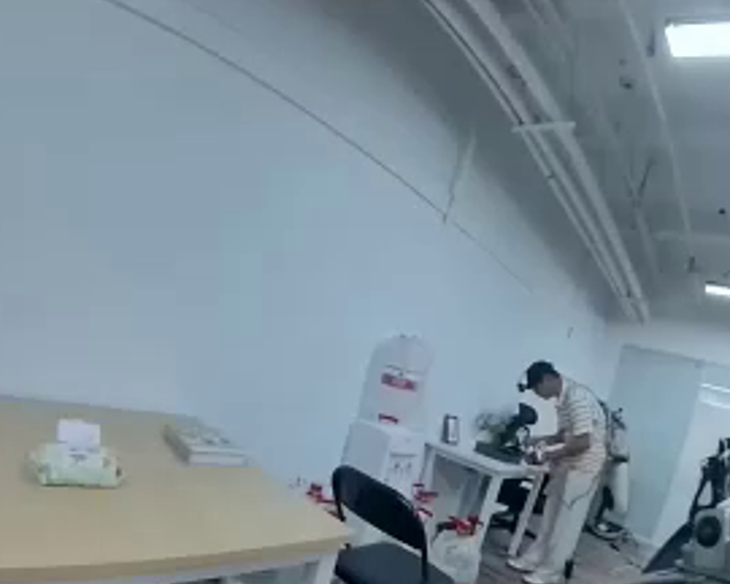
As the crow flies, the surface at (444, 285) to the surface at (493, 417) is four feet.
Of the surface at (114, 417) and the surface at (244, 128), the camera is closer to the surface at (114, 417).
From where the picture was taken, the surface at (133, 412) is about four feet away.
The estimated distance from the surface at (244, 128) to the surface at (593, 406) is nine feet.
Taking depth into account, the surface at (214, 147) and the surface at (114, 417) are four feet apart.
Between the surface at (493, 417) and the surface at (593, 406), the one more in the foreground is the surface at (593, 406).
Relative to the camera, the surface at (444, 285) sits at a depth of nine feet.
